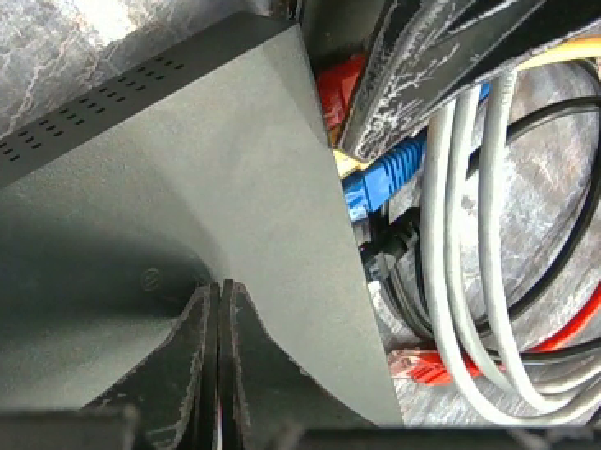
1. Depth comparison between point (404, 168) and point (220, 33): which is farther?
I think point (404, 168).
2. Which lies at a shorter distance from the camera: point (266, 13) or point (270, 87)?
Point (270, 87) is nearer the lens.
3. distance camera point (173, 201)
The depth is 135 mm.
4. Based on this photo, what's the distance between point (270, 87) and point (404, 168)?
61 mm or so.
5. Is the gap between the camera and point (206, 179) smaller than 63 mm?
No.
